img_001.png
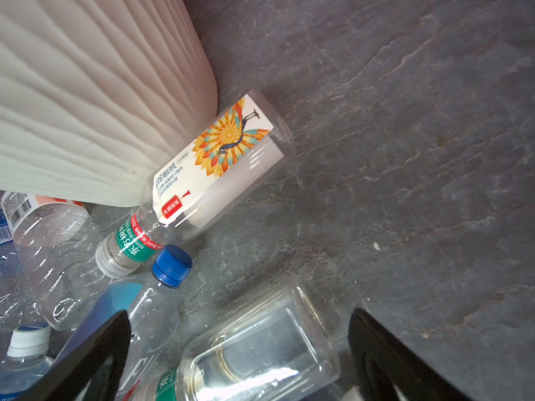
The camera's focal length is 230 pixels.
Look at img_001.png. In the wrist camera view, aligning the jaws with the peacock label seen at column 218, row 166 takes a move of 0 inches left and 1 inch up.
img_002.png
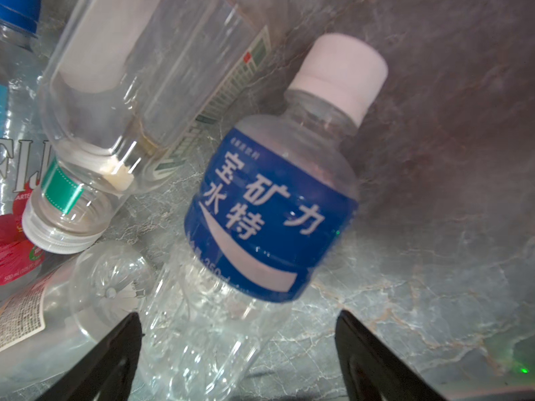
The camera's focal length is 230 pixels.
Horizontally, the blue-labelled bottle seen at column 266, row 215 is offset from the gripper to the right.
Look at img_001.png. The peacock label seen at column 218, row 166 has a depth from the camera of 7 inches.
